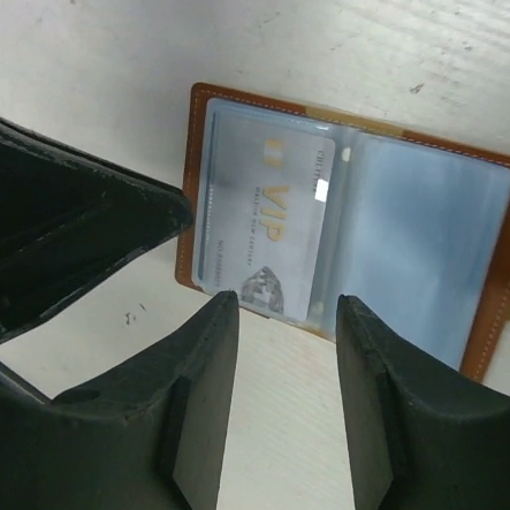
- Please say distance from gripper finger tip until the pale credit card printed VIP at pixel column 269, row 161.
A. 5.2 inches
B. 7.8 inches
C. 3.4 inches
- C
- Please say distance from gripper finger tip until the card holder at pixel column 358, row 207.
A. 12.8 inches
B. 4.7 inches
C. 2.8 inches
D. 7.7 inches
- C
